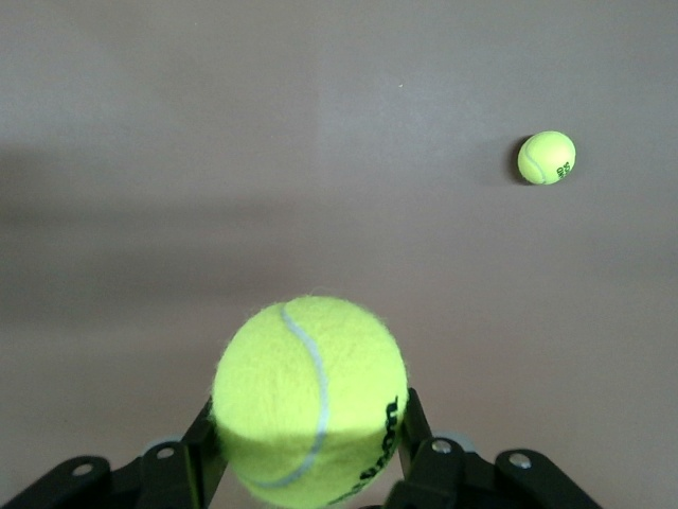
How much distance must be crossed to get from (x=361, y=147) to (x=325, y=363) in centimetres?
46.6

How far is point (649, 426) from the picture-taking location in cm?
67.3

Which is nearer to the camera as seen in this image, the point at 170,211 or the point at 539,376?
the point at 170,211

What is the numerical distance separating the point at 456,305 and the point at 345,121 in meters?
0.311

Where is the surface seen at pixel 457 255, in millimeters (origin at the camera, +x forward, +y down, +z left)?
(595, -2, -167)

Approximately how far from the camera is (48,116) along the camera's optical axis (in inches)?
21.08

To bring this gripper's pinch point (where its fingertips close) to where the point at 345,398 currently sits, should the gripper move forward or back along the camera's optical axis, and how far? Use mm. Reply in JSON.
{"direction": "back", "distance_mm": 40}

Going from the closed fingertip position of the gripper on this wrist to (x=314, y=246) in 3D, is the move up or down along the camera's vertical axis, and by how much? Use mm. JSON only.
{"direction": "up", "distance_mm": 73}

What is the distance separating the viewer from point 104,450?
0.659m

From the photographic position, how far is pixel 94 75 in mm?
526

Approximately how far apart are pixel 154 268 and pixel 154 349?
0.419 ft

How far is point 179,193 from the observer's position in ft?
1.850

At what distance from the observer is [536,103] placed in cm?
54.7

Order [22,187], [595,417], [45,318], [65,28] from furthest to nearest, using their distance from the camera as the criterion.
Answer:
1. [595,417]
2. [45,318]
3. [22,187]
4. [65,28]

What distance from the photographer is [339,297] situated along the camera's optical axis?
1.988 feet

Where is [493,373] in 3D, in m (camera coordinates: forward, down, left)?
(0.642, 0.185, -0.238)

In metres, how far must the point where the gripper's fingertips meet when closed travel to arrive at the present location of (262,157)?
0.448

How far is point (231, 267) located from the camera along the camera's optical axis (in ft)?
1.939

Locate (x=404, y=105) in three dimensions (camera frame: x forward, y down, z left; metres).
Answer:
(0.544, -0.200, -0.083)

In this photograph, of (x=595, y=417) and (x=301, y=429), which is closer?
(x=301, y=429)

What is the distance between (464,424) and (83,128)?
71.2cm

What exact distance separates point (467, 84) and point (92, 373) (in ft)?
2.266

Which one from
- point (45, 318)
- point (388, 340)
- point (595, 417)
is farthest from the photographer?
point (595, 417)

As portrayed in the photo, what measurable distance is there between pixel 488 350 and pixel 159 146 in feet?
1.845

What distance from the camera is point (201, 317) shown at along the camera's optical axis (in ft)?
1.996

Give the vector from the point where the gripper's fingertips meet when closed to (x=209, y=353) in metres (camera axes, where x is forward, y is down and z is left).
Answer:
(0.459, 0.089, 0.191)

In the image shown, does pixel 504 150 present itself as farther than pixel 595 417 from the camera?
No
